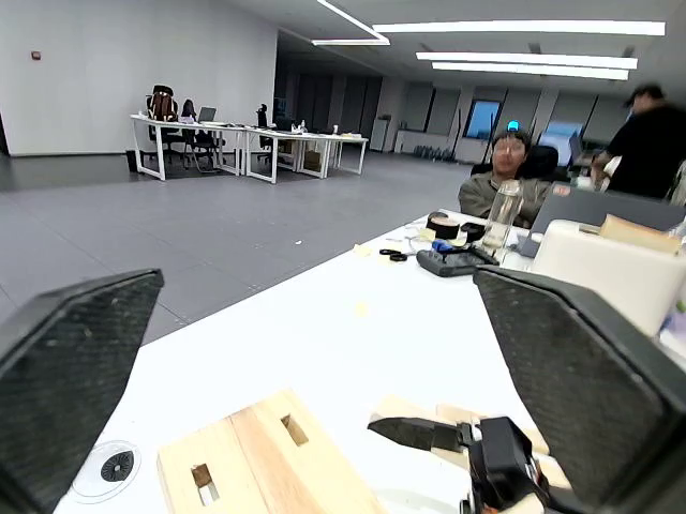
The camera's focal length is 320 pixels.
From where the picture was taken, the point at x=399, y=335 is about 53.6 centimetres away.
The camera sees the point at x=567, y=454 at a depth of 6.1 centimetres.
A string stretched from the point at x=353, y=371 to the point at x=97, y=464 would measure 28.5 centimetres.
The point at x=196, y=467 is at a depth of 30.1 centimetres.
The distance from the camera to the point at x=263, y=393 is 38.8 centimetres.
Looking at the point at x=353, y=371 and the point at x=97, y=464, the camera sits closer to the point at x=97, y=464.
The actual distance between the point at x=567, y=454 and the point at x=399, y=335 is close to 48.5 centimetres.
